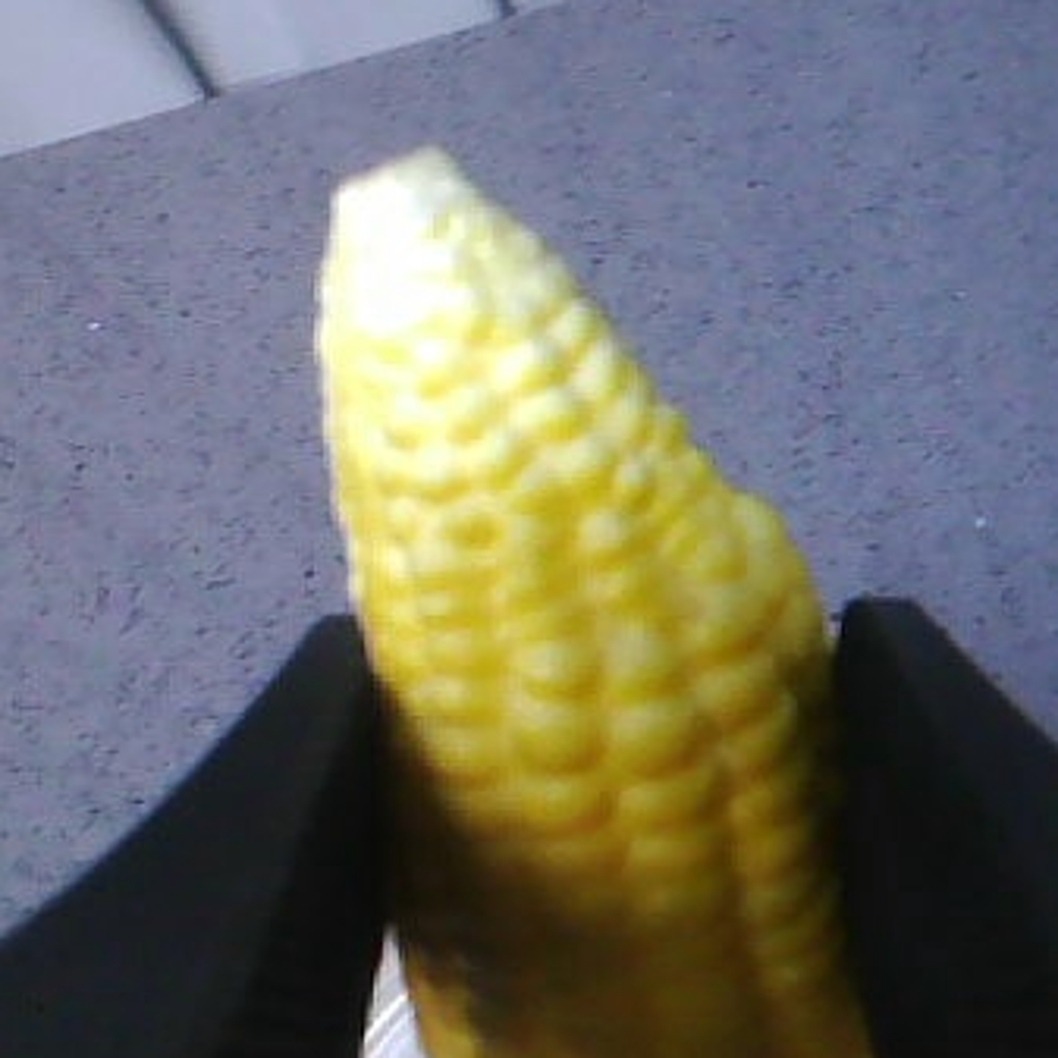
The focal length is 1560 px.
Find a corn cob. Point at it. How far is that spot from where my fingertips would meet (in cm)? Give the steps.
Where the fingertips would meet: at (613, 714), depth ≈ 12.0 cm
Corn cob: at (594, 626), depth ≈ 10.6 cm
Ahead = object depth - fingertip depth = 10.6 - 12.0 = -1.4 cm
Right of the fingertips ≈ -0.1 cm
Down from the fingertips ≈ -0.9 cm
Total distance = sqrt(ahead^2 + right^2 + down^2) = sqrt((-1.4)^2 + (-0.1)^2 + (-0.9)^2) = 1.7 cm
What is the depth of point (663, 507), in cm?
10.9
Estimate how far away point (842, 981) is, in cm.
11.8
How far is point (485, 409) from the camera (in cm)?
10.6
